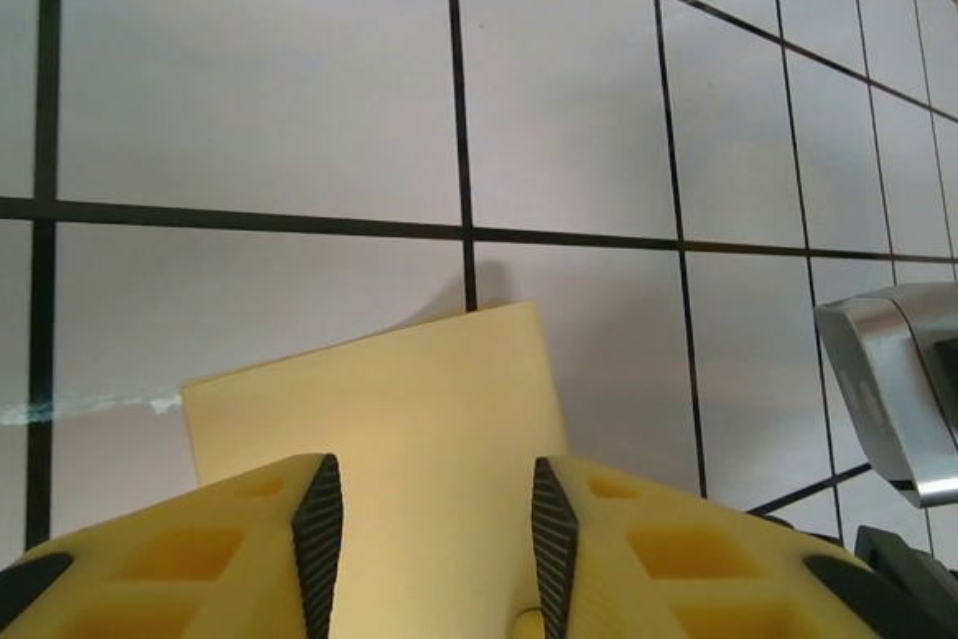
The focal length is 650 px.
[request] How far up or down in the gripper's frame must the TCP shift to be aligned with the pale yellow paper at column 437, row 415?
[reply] 0.038 metres down.
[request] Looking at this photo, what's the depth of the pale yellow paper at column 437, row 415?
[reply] Roughly 0.163 metres.
